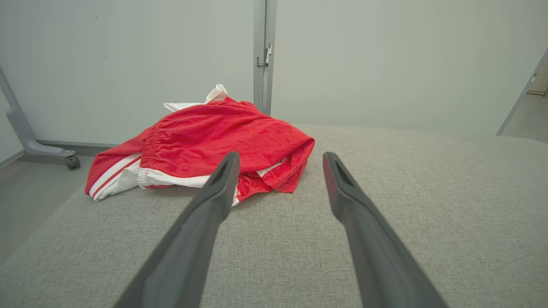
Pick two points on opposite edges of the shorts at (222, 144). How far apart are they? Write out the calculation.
Real size ≈ 25.7 cm
Endpoints: (125, 141), (312, 148)
Size in pixels = √((312 - 125)² + (148 - 141)²) = 187 px
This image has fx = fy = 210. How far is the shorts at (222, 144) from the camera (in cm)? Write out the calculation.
Depth = focal length × real size / size in pixels = 210 × 25.7 / 187 = 28.9 cm
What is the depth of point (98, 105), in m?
0.738
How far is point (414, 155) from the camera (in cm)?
35.5
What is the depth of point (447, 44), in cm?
63.0
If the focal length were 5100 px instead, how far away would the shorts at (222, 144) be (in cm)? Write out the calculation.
Depth = focal length × real size / size in pixels = 5100 × 25.7 / 187 = 700.9 cm
